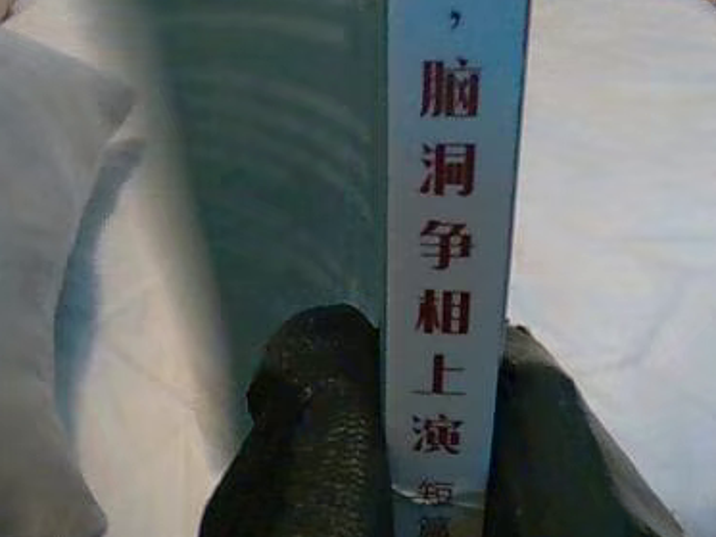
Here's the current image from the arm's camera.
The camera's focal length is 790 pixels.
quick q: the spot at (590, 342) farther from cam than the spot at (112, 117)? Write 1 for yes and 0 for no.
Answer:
0
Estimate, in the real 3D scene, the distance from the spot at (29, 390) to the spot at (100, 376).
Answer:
9.0 centimetres.
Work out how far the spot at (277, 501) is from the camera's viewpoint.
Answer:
6.2 centimetres.
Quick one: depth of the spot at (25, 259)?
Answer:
34.6 centimetres.
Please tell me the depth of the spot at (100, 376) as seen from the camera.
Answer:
39.4 centimetres.
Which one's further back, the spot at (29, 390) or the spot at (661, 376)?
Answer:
The spot at (661, 376).
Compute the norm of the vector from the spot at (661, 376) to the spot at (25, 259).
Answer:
31.0 centimetres.
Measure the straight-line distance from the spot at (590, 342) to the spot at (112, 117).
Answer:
31.8 centimetres.
